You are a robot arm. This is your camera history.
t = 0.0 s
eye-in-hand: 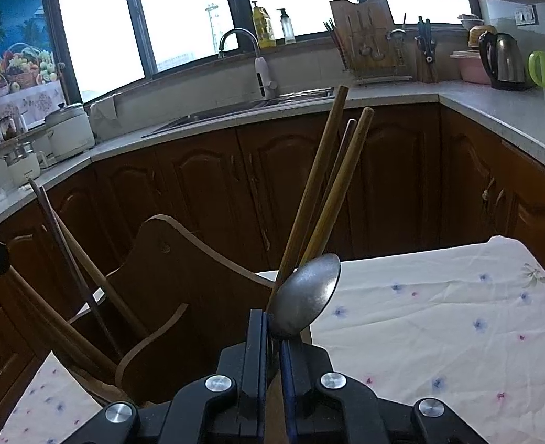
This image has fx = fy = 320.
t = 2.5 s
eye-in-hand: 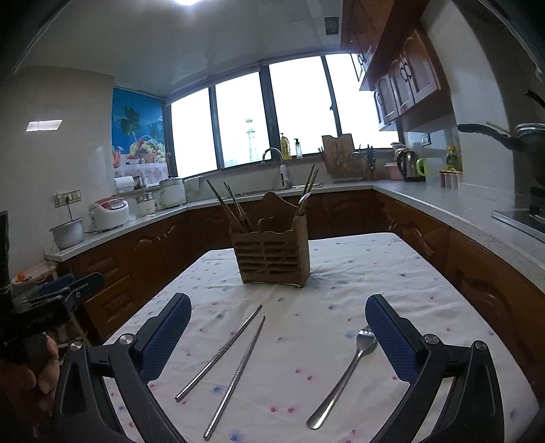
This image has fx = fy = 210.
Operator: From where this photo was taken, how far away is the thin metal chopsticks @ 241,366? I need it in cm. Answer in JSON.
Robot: {"answer_cm": 22.7}
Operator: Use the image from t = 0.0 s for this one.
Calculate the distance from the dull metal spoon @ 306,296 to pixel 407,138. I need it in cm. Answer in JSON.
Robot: {"answer_cm": 106.1}
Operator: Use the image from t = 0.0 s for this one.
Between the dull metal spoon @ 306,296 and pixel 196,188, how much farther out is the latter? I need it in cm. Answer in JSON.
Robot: {"answer_cm": 116.0}
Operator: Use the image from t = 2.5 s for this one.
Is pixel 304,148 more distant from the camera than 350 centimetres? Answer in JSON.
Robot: {"answer": false}
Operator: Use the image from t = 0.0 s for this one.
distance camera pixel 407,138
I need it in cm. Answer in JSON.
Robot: {"answer_cm": 100.9}
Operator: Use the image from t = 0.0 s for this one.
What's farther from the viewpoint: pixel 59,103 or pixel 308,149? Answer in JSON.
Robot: {"answer": "pixel 59,103"}
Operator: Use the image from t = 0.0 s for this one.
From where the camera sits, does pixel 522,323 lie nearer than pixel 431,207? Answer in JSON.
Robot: {"answer": true}
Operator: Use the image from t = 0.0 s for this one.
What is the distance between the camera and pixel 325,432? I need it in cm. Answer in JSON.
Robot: {"answer_cm": 6.4}
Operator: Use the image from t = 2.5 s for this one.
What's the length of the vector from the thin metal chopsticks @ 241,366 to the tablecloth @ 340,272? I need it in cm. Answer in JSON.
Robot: {"answer_cm": 28.5}
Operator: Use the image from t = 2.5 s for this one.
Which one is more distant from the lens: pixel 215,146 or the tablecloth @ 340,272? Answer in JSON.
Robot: {"answer": "pixel 215,146"}
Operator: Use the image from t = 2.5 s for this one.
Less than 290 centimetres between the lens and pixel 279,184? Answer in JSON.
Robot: {"answer": true}
